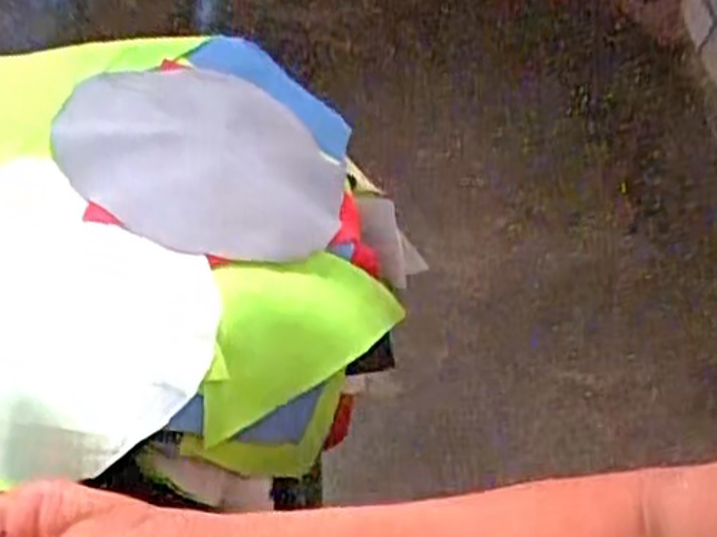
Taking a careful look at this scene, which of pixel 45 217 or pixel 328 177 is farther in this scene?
pixel 328 177

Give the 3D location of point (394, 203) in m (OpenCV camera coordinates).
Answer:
(0.026, -0.048, 0.728)

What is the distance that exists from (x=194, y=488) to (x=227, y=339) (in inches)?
3.28

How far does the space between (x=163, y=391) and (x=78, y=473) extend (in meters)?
0.057

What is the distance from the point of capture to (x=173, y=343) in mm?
504

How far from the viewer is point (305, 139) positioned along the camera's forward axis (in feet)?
2.374

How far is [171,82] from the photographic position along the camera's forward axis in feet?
2.215

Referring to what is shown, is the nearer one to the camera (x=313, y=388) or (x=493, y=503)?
(x=493, y=503)

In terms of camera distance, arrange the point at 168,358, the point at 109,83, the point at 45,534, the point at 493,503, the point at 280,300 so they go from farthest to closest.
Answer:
the point at 109,83
the point at 280,300
the point at 168,358
the point at 493,503
the point at 45,534

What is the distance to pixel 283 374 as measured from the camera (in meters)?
0.552

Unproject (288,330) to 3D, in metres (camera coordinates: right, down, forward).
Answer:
(-0.041, 0.036, 0.561)

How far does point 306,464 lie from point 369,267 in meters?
0.139

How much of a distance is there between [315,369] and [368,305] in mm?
72

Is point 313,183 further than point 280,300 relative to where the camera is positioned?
Yes

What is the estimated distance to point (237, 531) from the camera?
41.7 cm

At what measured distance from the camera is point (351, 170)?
709 millimetres

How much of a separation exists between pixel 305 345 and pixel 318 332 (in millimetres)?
16

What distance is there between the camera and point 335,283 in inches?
23.81

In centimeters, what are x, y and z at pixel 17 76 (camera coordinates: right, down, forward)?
(-22.7, -12.7, 64.6)

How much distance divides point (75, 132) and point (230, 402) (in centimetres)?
21.7

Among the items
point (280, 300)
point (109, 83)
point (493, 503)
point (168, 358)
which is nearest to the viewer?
point (493, 503)

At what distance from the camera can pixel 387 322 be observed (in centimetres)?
62.6

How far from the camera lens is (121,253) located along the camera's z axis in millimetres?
538
